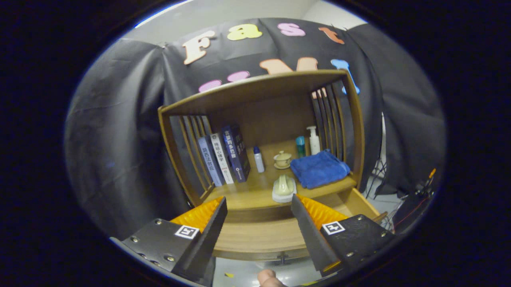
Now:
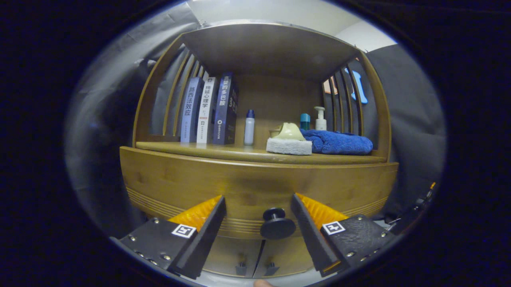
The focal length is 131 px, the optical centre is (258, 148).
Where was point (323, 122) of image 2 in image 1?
[315, 139]
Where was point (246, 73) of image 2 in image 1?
[237, 106]
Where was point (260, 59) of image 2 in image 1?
[245, 99]
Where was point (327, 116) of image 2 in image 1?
[319, 127]
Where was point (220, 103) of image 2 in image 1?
[232, 156]
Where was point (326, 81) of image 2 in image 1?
[314, 92]
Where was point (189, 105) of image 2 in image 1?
[209, 163]
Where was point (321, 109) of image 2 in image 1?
[313, 128]
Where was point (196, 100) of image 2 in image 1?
[212, 157]
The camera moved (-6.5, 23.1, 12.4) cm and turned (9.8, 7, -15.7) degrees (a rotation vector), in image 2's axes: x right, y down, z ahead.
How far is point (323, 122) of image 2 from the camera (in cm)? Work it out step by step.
Match in image 1: (315, 139)
Lens distortion: too large to triangulate
Depth by eye ≈ 43.9 cm
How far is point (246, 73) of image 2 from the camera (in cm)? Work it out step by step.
Match in image 1: (237, 106)
Lens distortion: too large to triangulate
Depth by eye ≈ 50.5 cm
